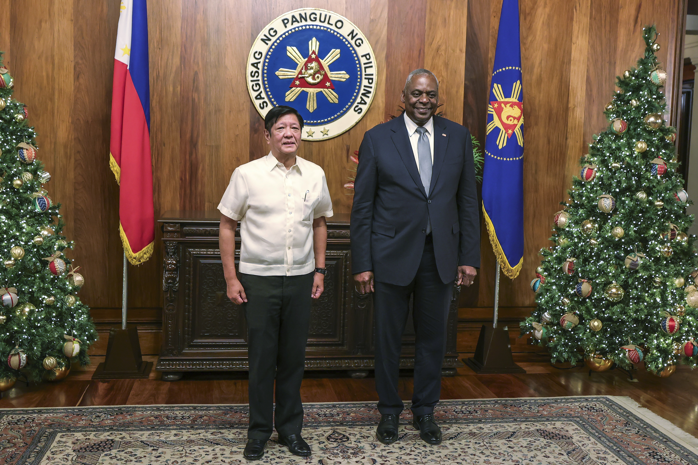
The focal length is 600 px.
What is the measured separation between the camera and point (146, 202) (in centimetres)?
360

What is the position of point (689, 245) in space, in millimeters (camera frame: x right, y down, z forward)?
(2119, 83, 3705)

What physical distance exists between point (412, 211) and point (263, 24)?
2.04 meters

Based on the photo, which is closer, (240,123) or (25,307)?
(25,307)

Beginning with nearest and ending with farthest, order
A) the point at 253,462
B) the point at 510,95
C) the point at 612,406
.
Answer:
1. the point at 253,462
2. the point at 612,406
3. the point at 510,95

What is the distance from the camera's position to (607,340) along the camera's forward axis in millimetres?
3730

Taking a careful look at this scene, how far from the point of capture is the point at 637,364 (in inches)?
145

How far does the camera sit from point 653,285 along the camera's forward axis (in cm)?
365

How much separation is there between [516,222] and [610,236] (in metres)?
0.57

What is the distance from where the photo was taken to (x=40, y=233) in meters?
3.26

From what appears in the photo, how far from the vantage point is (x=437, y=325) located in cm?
273

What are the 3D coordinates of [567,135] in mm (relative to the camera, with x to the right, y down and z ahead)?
(1605, -710, 4379)

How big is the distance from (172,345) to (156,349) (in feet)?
2.00

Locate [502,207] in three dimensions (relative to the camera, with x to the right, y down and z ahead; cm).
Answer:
(98, -16, 381)

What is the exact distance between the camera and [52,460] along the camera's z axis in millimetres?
2443

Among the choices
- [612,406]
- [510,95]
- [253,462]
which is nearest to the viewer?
[253,462]

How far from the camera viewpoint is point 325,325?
11.9 feet

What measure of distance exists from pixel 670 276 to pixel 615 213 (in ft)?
1.63

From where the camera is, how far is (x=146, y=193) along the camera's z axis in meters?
3.59

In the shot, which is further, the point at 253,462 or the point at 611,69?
the point at 611,69

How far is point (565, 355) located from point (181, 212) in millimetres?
2586

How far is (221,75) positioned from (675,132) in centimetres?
290
